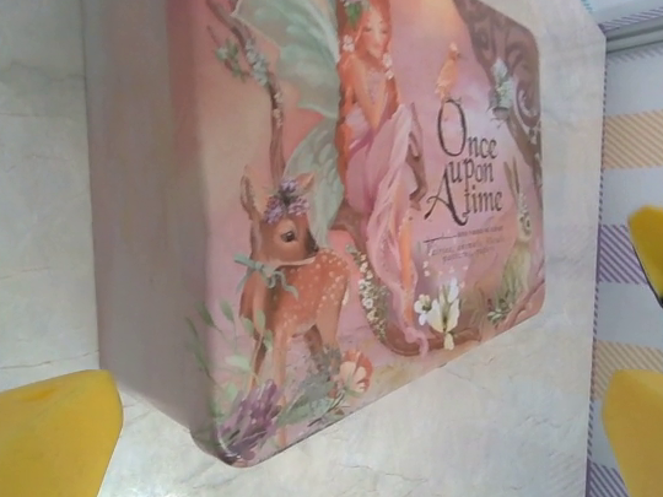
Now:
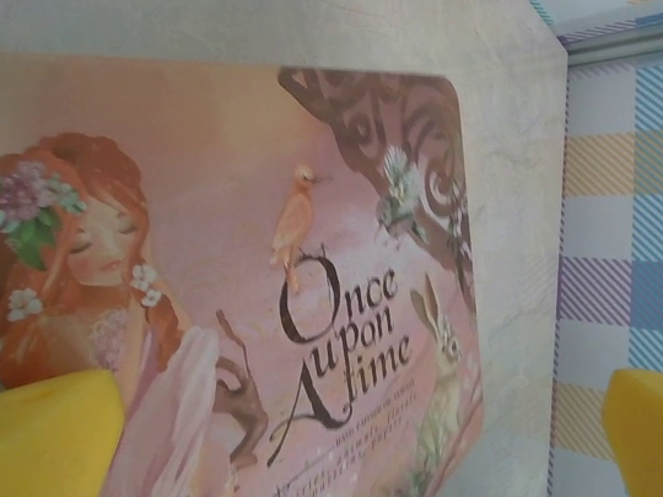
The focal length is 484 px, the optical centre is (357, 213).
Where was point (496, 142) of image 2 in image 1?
[545, 102]
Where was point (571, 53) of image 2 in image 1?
[609, 39]
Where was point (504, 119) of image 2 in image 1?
[551, 83]
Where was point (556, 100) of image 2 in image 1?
[596, 77]
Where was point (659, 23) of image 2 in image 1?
out of view
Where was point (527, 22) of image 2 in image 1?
[570, 5]
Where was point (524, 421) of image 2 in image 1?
[568, 358]
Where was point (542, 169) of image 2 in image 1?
[583, 136]
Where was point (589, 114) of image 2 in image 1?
[626, 95]
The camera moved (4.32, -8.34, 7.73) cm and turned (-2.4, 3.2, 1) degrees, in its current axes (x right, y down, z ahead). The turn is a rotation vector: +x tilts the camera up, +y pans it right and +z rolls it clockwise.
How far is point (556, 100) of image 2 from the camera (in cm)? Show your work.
Match in image 1: (596, 77)
Lens distortion: small
With the camera's turn undone = (596, 77) rotated by (2.4, -3.2, -1) degrees = (564, 55)
Disparity in y = 55 − 100 = -45 px
Pixels from centre = 55 − 213 = -158 px
Depth = (focal length × move down − pixels from centre × move ahead) ÷ disparity = (484 × (-8.34) − (-158) × 7.73) ÷ (-45) = (-4036.56 − (-1221.34)) ÷ (-45) = -2815.22 ÷ (-45) = 62.6 cm
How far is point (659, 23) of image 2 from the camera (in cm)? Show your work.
Match in image 1: out of view, so can't triangulate
Estimated depth ≈ 61.9 cm
